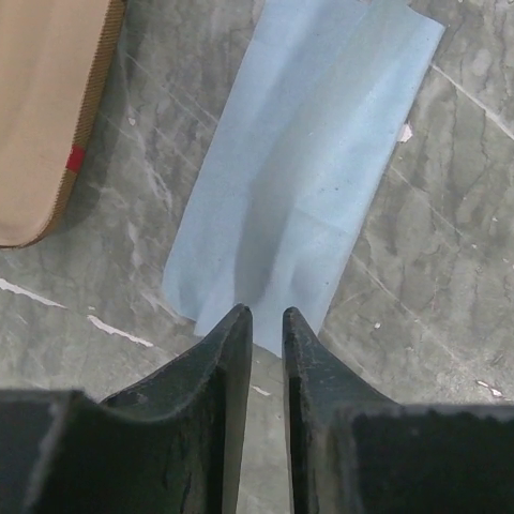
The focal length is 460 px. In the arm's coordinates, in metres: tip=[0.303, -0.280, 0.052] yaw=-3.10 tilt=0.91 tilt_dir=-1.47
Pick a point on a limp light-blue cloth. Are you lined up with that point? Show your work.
Limp light-blue cloth: at (337, 58)
Going straight down, the gripper lands at: (277, 305)
Offset right in the image ≈ 0.023 m
Offset up in the image ≈ 0.097 m
Image right, in the arm's axes = (cos(yaw), sin(yaw)) = (cos(-3.10), sin(-3.10)) = (-0.999, -0.042)
Image up, in the arm's axes = (-sin(yaw), cos(yaw)) = (0.042, -0.999)
Move = offset right · image right + offset up · image up = 0.023 · (-0.999, -0.042) + 0.097 · (0.042, -0.999) = (-0.019, -0.098) m
Target = tip + move = (0.303, -0.280) + (-0.019, -0.098) = (0.284, -0.378) m
Distance to move = √((-0.019)² + (-0.098)²) = 0.100 m
Lined up (within 0.02 m)? 0.100 ≥ 0.02, so no
